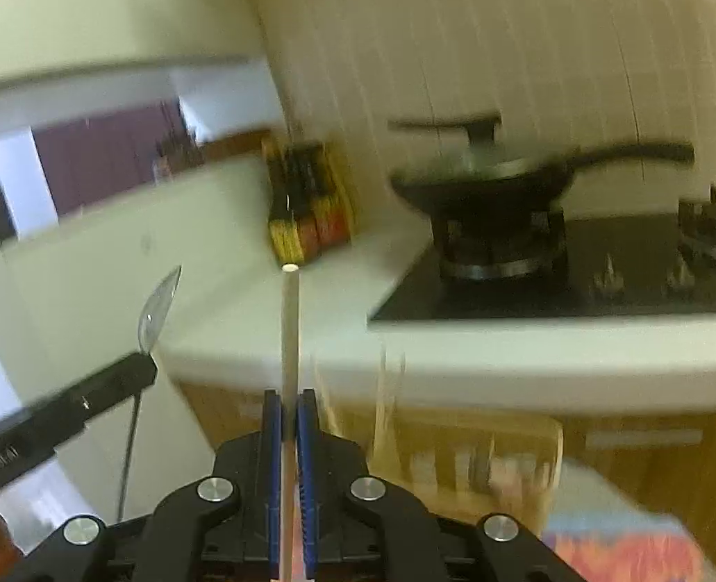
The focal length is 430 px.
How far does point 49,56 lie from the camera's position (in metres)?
0.461

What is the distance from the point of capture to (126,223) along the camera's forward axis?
60.9 cm

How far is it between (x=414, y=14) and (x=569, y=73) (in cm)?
35.1

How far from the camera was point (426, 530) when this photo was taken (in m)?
0.067

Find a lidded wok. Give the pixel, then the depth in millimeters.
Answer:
[485,178], 508 millimeters

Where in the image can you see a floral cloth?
(638, 580)

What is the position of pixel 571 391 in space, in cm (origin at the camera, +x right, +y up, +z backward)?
(21.2, -9.4, -37.2)

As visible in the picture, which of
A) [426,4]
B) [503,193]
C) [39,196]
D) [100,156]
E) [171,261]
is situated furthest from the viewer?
[39,196]

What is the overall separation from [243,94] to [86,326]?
0.754 metres

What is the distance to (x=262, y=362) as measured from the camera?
21.28 inches

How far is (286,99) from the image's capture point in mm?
1002

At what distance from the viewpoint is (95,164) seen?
1.406 m

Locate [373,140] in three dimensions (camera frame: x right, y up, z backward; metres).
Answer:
(0.044, 0.353, -0.966)

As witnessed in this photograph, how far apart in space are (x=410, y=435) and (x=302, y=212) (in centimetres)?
63.2

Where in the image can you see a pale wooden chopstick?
(289, 337)

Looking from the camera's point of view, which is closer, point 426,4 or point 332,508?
point 332,508

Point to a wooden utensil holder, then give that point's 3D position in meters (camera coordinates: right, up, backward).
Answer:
(472, 456), at (0.090, -0.123, -0.299)

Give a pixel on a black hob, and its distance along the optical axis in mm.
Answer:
[605, 275], 484 mm

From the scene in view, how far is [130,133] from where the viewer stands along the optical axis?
126.6 cm

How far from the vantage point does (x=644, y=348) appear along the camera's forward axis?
1.156ft

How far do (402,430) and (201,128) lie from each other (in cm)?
109.7

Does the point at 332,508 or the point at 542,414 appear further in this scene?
the point at 542,414
